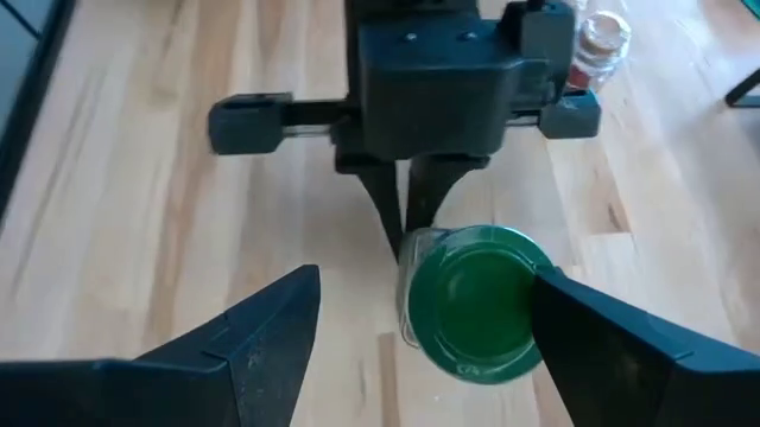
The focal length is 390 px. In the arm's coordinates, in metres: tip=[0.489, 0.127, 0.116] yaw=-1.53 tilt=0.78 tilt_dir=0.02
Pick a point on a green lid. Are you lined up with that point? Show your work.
Green lid: pixel (468, 307)
Where the gripper would land if lowered straight down: (424, 280)
Gap right in the picture ≈ 0.011 m
Gap up in the picture ≈ -0.008 m
Picture right, in the arm's axes = (cos(yaw), sin(yaw)) = (cos(-1.53), sin(-1.53)) = (0.041, -0.999)
Picture up, in the arm's axes = (-sin(yaw), cos(yaw)) = (0.999, 0.041)
Move = gap right × picture right + gap up × picture up = 0.011 × (0.041, -0.999) + (-0.008) × (0.999, 0.041) = (-0.008, -0.011) m
Goal = tip + move = (0.489, 0.127) + (-0.008, -0.011) = (0.481, 0.116) m
Length of the move = √((-0.008)² + (-0.011)²) = 0.014 m
Lined up (within 0.02 m)? 0.014 < 0.02, so yes
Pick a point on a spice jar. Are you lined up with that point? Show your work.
Spice jar: pixel (602, 39)
Where the gripper would land if lowered straight down: (424, 280)
Gap right in the picture ≈ 0.127 m
Gap up in the picture ≈ 0.174 m
Picture right, in the arm's axes = (cos(yaw), sin(yaw)) = (cos(-1.53), sin(-1.53)) = (0.041, -0.999)
Picture up, in the arm's axes = (-sin(yaw), cos(yaw)) = (0.999, 0.041)
Move = gap right × picture right + gap up × picture up = 0.127 × (0.041, -0.999) + 0.174 × (0.999, 0.041) = (0.179, -0.120) m
Goal = tip + move = (0.489, 0.127) + (0.179, -0.120) = (0.668, 0.007) m
Length of the move = √(0.179² + (-0.120)²) = 0.216 m
Lined up (within 0.02 m)? 0.216 ≥ 0.02, so no
